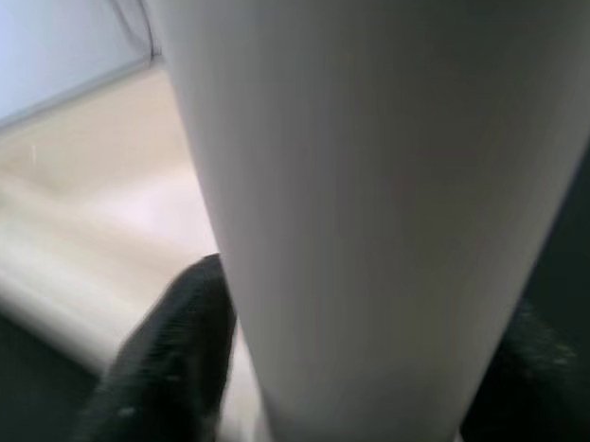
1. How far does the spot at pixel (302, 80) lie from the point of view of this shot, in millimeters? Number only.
39
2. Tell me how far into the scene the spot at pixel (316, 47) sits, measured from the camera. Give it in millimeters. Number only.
37
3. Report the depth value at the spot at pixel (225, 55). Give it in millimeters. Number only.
40
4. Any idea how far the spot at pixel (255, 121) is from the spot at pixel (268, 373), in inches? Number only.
1.6
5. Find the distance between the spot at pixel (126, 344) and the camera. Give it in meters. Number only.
0.063
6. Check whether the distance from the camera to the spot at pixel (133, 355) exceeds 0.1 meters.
no
